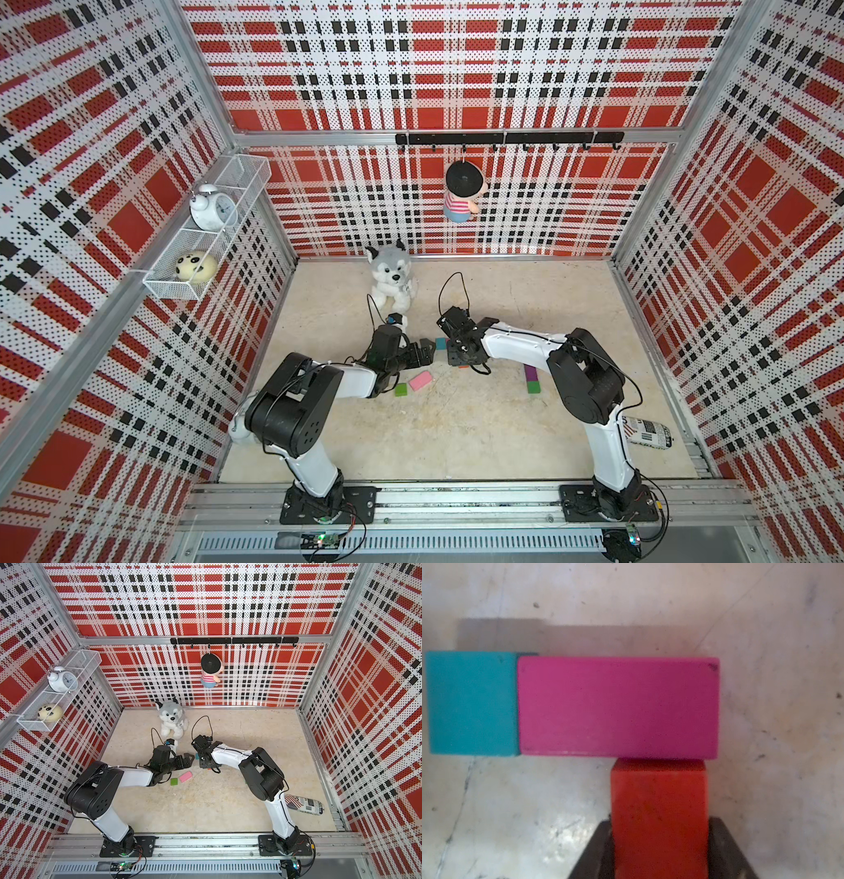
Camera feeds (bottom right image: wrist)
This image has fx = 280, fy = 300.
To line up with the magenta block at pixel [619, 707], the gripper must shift left.
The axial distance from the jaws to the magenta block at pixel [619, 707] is 0.8 cm.
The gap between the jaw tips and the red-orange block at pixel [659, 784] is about 2.7 cm.
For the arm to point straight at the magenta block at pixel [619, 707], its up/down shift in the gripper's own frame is 4.6 cm up.
